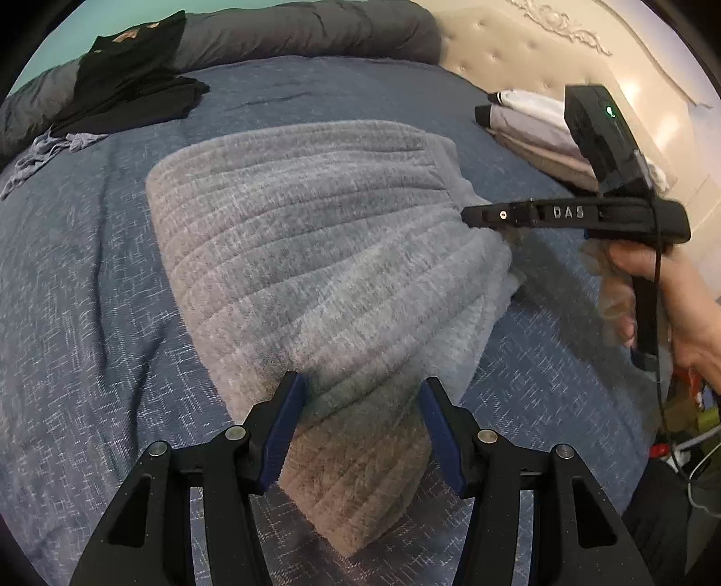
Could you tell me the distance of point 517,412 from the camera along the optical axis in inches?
6.49

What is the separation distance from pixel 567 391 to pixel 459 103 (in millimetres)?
652

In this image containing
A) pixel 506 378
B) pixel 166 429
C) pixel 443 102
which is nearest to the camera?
pixel 166 429

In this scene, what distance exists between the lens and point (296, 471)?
0.342 feet

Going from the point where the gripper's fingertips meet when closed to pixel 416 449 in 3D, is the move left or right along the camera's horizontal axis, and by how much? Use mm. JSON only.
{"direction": "right", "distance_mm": 26}

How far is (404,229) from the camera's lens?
0.531ft

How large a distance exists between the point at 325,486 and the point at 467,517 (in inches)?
3.80

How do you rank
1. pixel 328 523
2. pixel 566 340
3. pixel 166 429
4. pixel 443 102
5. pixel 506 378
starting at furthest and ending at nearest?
pixel 443 102 > pixel 566 340 > pixel 506 378 > pixel 166 429 > pixel 328 523

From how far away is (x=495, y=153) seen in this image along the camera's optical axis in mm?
383

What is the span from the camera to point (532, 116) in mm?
330

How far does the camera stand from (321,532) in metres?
0.099

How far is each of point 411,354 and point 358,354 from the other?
0.087 ft

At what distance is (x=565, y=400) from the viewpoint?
0.173 meters

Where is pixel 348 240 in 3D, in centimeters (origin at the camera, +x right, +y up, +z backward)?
(-0.7, 3.5, -14.7)

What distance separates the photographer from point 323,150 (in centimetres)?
16.6

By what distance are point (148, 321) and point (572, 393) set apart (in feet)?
1.065

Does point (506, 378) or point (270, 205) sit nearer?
point (270, 205)

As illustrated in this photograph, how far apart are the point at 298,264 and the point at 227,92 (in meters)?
0.450

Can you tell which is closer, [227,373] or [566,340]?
[227,373]

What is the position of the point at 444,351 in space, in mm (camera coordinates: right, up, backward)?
(43, -23, -136)

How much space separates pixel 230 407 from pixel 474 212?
0.668 feet

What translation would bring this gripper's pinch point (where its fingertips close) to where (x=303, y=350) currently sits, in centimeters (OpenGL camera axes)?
(-2.5, 1.6, 1.3)

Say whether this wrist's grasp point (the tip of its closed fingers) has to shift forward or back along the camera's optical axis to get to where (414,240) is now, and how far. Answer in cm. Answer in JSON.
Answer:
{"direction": "forward", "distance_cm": 2.8}

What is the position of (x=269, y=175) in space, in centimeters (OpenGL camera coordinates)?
(-5.3, 7.6, -14.2)

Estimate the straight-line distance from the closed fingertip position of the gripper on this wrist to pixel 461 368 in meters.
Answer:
0.053

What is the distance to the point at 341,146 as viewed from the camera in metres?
0.172

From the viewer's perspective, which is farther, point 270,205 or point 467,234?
point 467,234
